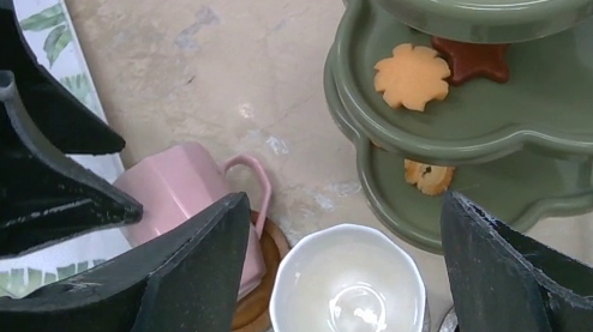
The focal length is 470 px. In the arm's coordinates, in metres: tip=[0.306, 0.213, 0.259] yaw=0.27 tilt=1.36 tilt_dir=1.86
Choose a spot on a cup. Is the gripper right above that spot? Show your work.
Cup: at (349, 291)
Going straight down, the gripper lands at: (373, 287)
Offset right in the image ≈ -0.014 m
Offset up in the image ≈ -0.002 m
Image right, in the arm's axes = (cos(yaw), sin(yaw)) = (cos(0.27), sin(0.27)) = (0.964, 0.267)
Image up, in the arm's axes = (-sin(yaw), cos(yaw)) = (-0.267, 0.964)
Move = offset right * image right + offset up * image up = -0.014 * (0.964, 0.267) + (-0.002) * (-0.267, 0.964) = (-0.013, -0.006) m
Target = tip + move = (0.306, 0.213) + (-0.013, -0.006) = (0.293, 0.207) m
Distance to move = sqrt((-0.013)^2 + (-0.006)^2) = 0.014 m
Lined up (within 0.02 m)? 0.014 < 0.02, so yes
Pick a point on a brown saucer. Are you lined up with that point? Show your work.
Brown saucer: at (250, 324)
Going straight down, the gripper lands at: (373, 287)
Offset right in the image ≈ -0.100 m
Offset up in the image ≈ -0.008 m
Image right, in the arm's axes = (cos(yaw), sin(yaw)) = (cos(0.27), sin(0.27)) = (0.964, 0.267)
Image up, in the arm's axes = (-sin(yaw), cos(yaw)) = (-0.267, 0.964)
Move = offset right * image right + offset up * image up = -0.100 * (0.964, 0.267) + (-0.008) * (-0.267, 0.964) = (-0.094, -0.034) m
Target = tip + move = (0.306, 0.213) + (-0.094, -0.034) = (0.212, 0.179) m
Distance to move = sqrt((-0.094)^2 + (-0.034)^2) = 0.100 m
Lined up (within 0.02 m)? 0.100 >= 0.02, so no
